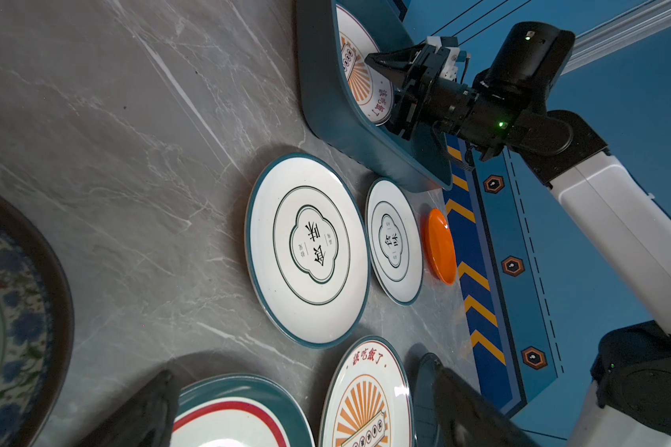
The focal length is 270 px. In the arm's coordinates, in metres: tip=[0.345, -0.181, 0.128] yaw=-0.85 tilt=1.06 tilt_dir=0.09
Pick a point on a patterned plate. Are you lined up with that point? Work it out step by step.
Patterned plate: pixel (3, 295)
Spot straight below the gripper: (172, 360)
Error right in the picture ≈ -0.081 m
Error up in the picture ≈ 0.032 m
Picture right, in the arm's axes = (cos(yaw), sin(yaw)) = (cos(-0.85), sin(-0.85)) = (0.660, -0.751)
Picture up, in the arm's axes = (-sin(yaw), cos(yaw)) = (0.751, 0.660)
Move = error right × picture right + error up × picture up = -0.081 × (0.660, -0.751) + 0.032 × (0.751, 0.660) = (-0.029, 0.082) m
Target = tip + move = (0.345, -0.181) + (-0.029, 0.082) = (0.316, -0.099) m
Distance to move = √((-0.029)² + 0.082²) = 0.087 m
Lined up (within 0.02 m)? 0.087 ≥ 0.02, so no
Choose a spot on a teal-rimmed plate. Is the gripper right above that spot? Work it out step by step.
Teal-rimmed plate: pixel (306, 246)
Spot straight below the gripper: (172, 360)
Error right in the picture ≈ 0.119 m
Error up in the picture ≈ 0.093 m
Picture right, in the arm's axes = (cos(yaw), sin(yaw)) = (cos(-0.85), sin(-0.85)) = (0.660, -0.751)
Picture up, in the arm's axes = (-sin(yaw), cos(yaw)) = (0.751, 0.660)
Move = error right × picture right + error up × picture up = 0.119 × (0.660, -0.751) + 0.093 × (0.751, 0.660) = (0.148, -0.028) m
Target = tip + move = (0.345, -0.181) + (0.148, -0.028) = (0.493, -0.209) m
Distance to move = √(0.148² + (-0.028)²) = 0.151 m
Lined up (within 0.02 m)? 0.151 ≥ 0.02, so no
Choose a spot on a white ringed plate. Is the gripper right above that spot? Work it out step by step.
White ringed plate: pixel (391, 221)
Spot straight below the gripper: (172, 360)
Error right in the picture ≈ 0.316 m
Error up in the picture ≈ 0.169 m
Picture right, in the arm's axes = (cos(yaw), sin(yaw)) = (cos(-0.85), sin(-0.85)) = (0.660, -0.751)
Picture up, in the arm's axes = (-sin(yaw), cos(yaw)) = (0.751, 0.660)
Move = error right × picture right + error up × picture up = 0.316 × (0.660, -0.751) + 0.169 × (0.751, 0.660) = (0.335, -0.126) m
Target = tip + move = (0.345, -0.181) + (0.335, -0.126) = (0.680, -0.307) m
Distance to move = √(0.335² + (-0.126)²) = 0.358 m
Lined up (within 0.02 m)? 0.358 ≥ 0.02, so no
